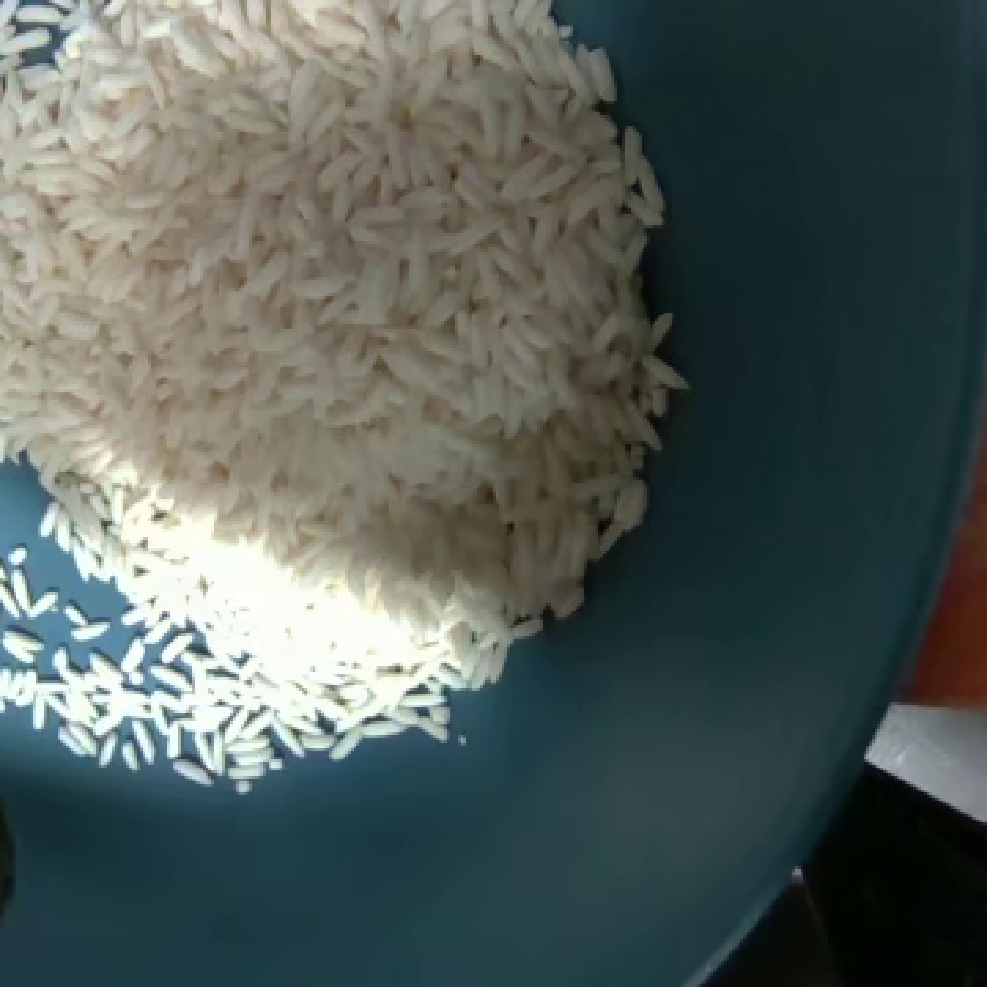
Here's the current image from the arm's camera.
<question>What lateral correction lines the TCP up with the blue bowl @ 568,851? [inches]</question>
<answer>right by 0.8</answer>
